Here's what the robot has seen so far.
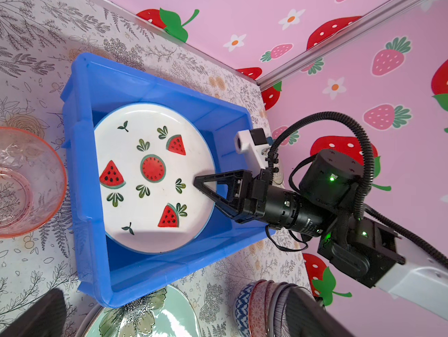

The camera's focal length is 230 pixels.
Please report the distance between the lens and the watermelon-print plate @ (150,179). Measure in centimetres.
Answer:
about 32.5 cm
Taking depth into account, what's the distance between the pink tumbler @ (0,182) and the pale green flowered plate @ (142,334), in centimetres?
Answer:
about 24.4 cm
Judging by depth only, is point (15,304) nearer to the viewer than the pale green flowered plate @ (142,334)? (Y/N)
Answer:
Y
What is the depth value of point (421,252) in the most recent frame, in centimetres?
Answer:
about 36.4 cm
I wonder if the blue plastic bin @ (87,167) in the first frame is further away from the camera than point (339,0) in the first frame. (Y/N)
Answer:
N
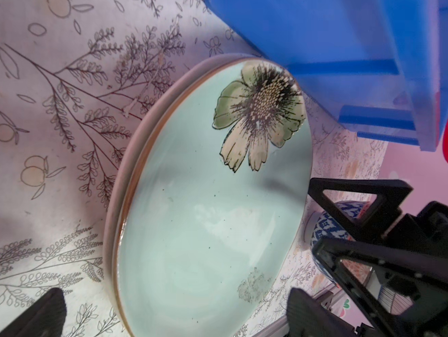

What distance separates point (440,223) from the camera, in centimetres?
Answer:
about 22.1 cm
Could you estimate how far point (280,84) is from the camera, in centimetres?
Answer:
about 17.4 cm
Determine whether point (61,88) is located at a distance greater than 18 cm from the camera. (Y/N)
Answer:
N
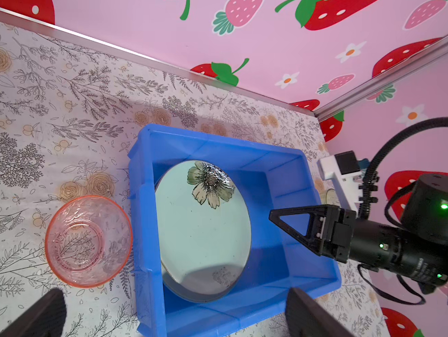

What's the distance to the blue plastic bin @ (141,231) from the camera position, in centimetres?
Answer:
about 24.2 cm
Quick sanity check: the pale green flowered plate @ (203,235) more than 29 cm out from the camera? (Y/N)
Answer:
Y
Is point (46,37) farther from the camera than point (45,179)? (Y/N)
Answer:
Y
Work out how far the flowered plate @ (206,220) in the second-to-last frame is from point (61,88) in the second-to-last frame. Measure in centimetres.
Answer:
about 11.6 cm
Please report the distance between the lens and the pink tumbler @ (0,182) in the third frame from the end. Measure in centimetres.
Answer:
about 20.5 cm
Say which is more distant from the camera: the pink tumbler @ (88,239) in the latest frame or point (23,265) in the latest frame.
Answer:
the pink tumbler @ (88,239) in the latest frame
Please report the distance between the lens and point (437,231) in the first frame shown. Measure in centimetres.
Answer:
about 69.1 cm
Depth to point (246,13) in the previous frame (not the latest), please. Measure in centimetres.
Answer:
about 14.2 cm
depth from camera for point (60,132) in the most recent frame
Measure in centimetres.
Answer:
about 29.4 cm
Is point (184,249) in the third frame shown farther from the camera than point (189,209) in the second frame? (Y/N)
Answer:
Y
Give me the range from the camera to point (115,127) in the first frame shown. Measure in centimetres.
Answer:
about 29.9 cm
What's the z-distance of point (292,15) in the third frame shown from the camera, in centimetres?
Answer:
about 49.7 cm
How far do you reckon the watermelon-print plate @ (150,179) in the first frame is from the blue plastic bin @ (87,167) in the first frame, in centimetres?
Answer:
about 13.0 cm
